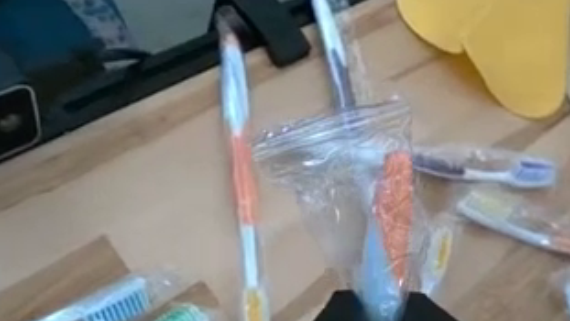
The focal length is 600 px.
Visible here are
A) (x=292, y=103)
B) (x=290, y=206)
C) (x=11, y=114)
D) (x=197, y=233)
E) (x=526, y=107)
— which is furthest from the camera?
(x=526, y=107)

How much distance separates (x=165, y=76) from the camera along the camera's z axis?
33.6 centimetres

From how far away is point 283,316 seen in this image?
28.9cm

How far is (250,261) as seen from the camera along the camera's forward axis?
0.962 ft

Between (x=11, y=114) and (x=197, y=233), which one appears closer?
(x=11, y=114)

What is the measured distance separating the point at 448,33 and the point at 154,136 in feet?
0.67

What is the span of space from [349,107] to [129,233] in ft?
0.47

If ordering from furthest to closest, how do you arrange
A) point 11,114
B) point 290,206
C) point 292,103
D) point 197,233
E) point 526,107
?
point 526,107, point 292,103, point 290,206, point 197,233, point 11,114

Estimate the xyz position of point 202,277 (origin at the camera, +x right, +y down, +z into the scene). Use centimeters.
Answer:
(-4.0, 5.7, 28.7)

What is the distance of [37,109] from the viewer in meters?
0.27

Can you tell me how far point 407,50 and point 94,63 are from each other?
7.93 inches

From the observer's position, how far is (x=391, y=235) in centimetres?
10.4

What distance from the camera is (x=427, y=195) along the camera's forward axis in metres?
0.34

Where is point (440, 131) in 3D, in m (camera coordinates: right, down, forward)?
(0.098, -0.018, 0.371)

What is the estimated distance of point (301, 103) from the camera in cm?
35.1

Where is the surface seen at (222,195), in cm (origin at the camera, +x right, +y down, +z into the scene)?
(-3.2, 1.9, 31.1)

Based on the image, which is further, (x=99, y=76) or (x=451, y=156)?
(x=451, y=156)

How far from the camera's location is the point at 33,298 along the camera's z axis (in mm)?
263

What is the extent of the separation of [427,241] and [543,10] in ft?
0.55

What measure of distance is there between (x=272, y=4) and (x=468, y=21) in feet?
0.41

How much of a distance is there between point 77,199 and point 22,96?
56 millimetres

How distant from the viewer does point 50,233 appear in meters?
0.28
